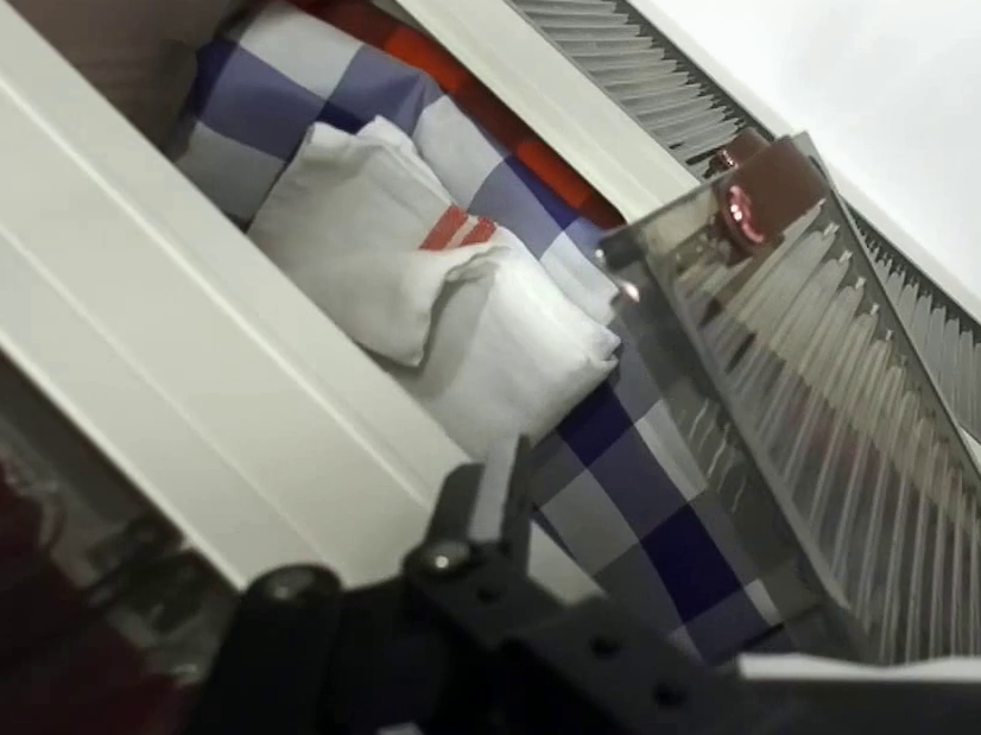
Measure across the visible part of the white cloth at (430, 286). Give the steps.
Actual size ≈ 17.0 cm
Endpoints: (296, 156), (563, 415)
Size in pixels = √((563 − 296)² + (415 − 156)²) = 372 px
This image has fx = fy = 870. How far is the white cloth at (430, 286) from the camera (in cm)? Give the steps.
Distance from the camera = focal length × actual size ÷ size in pixels = 870 × 17.0 ÷ 372 = 39.8 cm
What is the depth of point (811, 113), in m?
0.637
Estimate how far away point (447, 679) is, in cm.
11.4
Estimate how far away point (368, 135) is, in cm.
40.1
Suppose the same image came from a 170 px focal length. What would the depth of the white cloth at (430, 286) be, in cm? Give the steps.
Distance from the camera = focal length × actual size ÷ size in pixels = 170 × 17.0 ÷ 372 = 7.8 cm
